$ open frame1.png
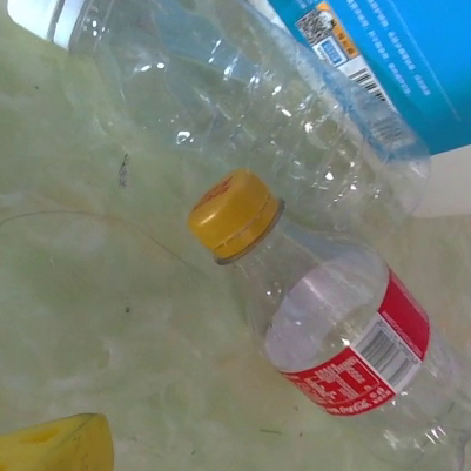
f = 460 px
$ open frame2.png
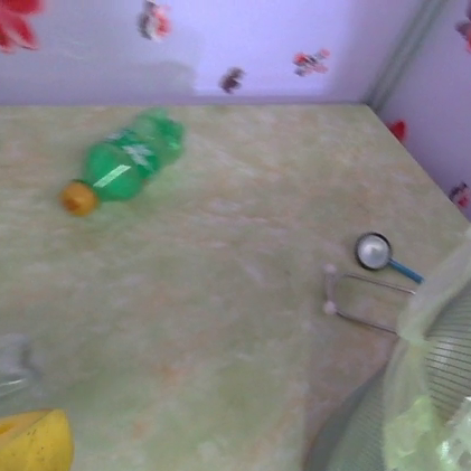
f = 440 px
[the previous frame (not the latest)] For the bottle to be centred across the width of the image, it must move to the left.
